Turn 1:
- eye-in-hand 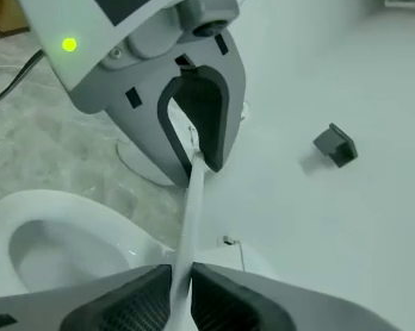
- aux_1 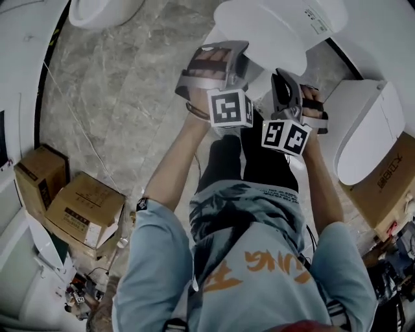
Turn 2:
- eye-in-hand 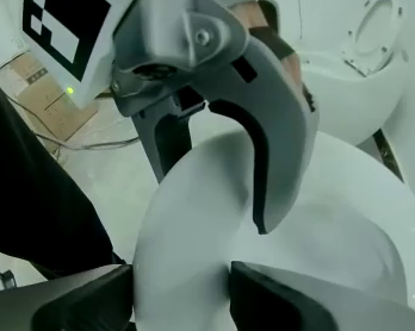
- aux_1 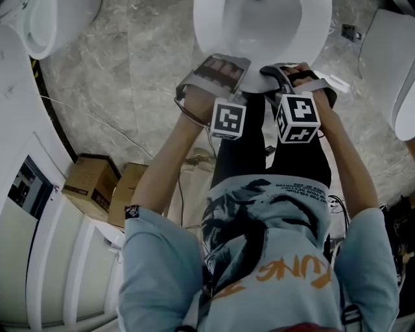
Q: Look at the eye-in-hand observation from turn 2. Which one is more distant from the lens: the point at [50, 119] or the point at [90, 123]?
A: the point at [90, 123]
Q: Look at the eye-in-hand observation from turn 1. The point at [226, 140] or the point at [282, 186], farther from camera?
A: the point at [282, 186]
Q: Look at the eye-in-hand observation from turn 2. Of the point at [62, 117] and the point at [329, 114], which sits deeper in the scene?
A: the point at [62, 117]
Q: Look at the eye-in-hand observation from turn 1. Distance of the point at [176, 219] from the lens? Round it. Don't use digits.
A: one hundred twenty-four centimetres
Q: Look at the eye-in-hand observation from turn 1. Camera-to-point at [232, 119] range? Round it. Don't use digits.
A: fifteen centimetres
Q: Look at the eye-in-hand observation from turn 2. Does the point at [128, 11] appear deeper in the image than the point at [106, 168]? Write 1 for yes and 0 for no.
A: 0
